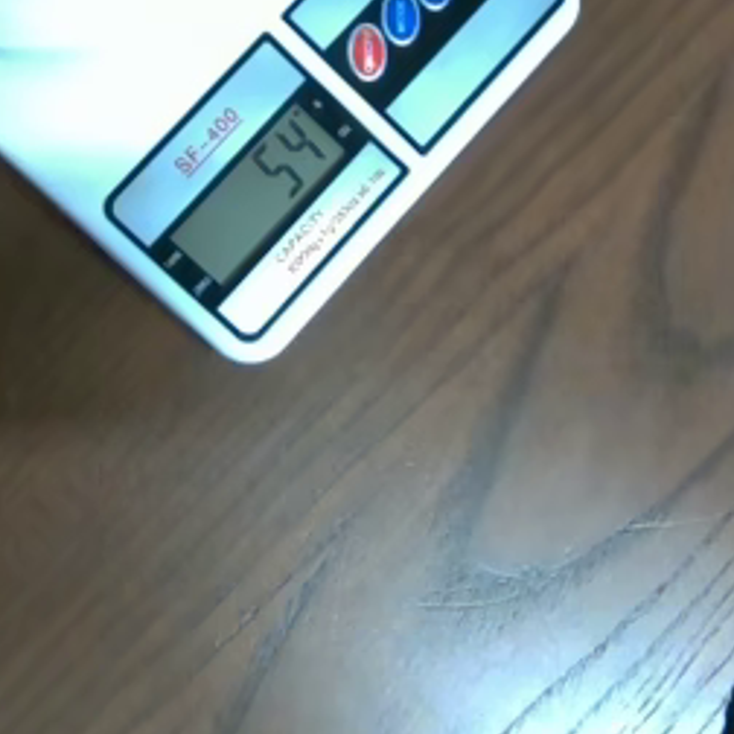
[request] Would swinging the camera left bring the scale at pixel <237, 80> closer to the middle of the image?
[reply] yes
[request] If x were measured rightward from the left edge, which of the scale at pixel <237, 80> and the image centre would have the higher x, the object or the centre?
[reply] the centre
